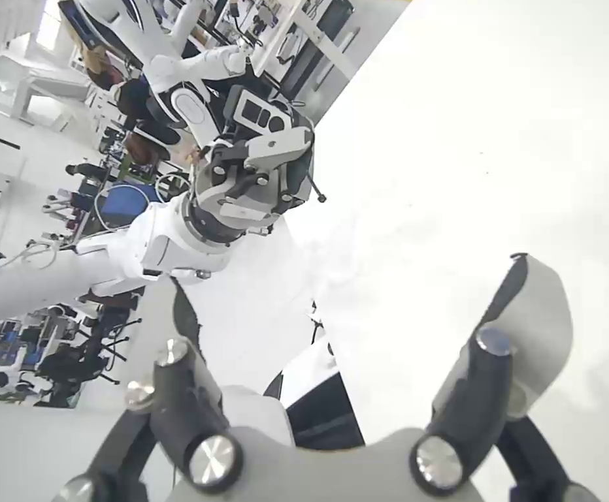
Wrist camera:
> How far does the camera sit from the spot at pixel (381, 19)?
181.0 cm
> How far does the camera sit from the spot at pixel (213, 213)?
27.8 cm
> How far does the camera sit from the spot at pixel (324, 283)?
42.3 cm
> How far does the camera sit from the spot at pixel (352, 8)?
210.6 cm
